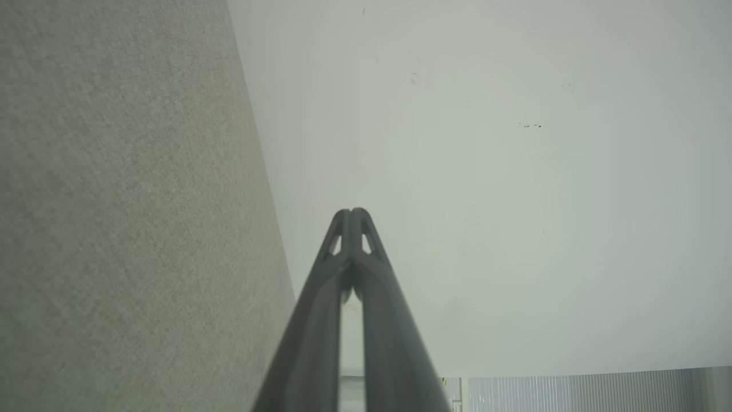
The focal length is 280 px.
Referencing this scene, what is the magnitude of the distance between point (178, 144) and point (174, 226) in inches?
2.25

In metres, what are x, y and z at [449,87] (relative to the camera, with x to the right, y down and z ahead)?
(0.160, -0.205, 0.526)

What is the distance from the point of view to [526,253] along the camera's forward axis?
0.704 meters

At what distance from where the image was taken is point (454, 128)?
56.8 centimetres

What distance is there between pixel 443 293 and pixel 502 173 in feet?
1.255

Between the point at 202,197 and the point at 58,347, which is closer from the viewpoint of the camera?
the point at 58,347

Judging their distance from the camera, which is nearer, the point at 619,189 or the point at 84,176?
the point at 84,176

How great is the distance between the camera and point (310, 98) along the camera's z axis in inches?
21.51

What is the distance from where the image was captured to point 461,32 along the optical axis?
18.64 inches

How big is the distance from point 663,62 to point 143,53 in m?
0.751

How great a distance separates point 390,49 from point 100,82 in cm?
44.9

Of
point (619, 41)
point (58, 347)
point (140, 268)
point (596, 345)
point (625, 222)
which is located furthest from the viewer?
point (596, 345)

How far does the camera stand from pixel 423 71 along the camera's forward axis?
511 mm

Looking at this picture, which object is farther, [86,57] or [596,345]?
[596,345]

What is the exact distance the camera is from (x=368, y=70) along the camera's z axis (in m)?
0.513

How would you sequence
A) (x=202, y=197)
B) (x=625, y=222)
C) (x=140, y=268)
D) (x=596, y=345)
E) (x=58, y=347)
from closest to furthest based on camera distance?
(x=58, y=347) < (x=140, y=268) < (x=202, y=197) < (x=625, y=222) < (x=596, y=345)

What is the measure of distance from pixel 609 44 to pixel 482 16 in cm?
23.2

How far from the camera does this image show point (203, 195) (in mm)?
221

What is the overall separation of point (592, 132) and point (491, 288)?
1.500 ft

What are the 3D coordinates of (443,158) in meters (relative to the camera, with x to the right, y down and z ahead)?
(0.170, -0.082, 0.602)

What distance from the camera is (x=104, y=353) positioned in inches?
5.58

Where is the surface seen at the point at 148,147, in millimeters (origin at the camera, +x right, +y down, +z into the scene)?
(-131, -30, 167)

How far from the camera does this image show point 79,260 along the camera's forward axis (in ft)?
0.420
